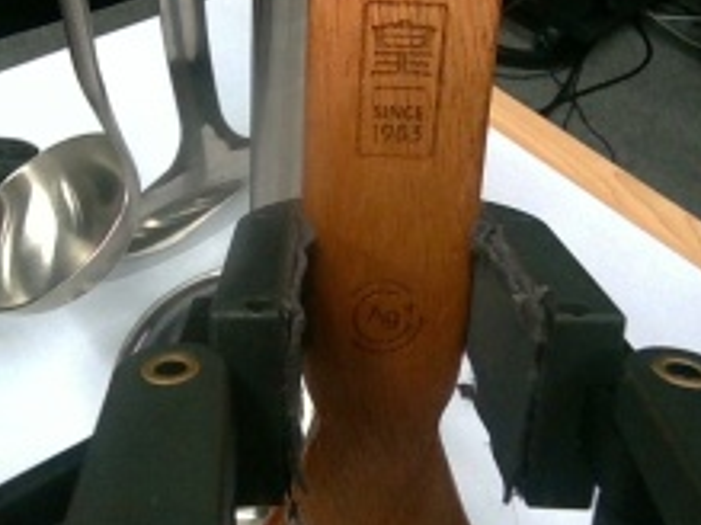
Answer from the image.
Pick the nearer of the point at (40, 363) and the point at (228, 344). Answer in JSON. Answer: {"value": "point at (228, 344)"}
What is the Euclidean distance between the point at (113, 24) and the point at (388, 398)? In centimetres, please. No need to be exact. Answer in JSON. Answer: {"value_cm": 151}
Distance of the point at (113, 24) from the lens? In centimetres, please. No need to be exact. Answer in JSON. Answer: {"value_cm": 142}
Is the point at (561, 363) less than 17 cm from the camera? Answer in JSON. Answer: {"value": true}
Which one is farther, camera-wise: the point at (619, 100) or the point at (388, 398)? Answer in JSON. Answer: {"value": "point at (619, 100)"}
From the camera, how far is the point at (350, 65)? In centimetres, please. No need to be exact. Answer in JSON. Answer: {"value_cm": 8}
Not the pixel distance, the real one: how far is the point at (561, 363) from the point at (619, 100)? In centimetres, please. No need to be exact. Answer in JSON. Answer: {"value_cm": 169}
Estimate the true distance between the point at (350, 65) and the point at (40, 363). In centimetres, please. No need to be exact. Answer in JSON. Answer: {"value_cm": 30}
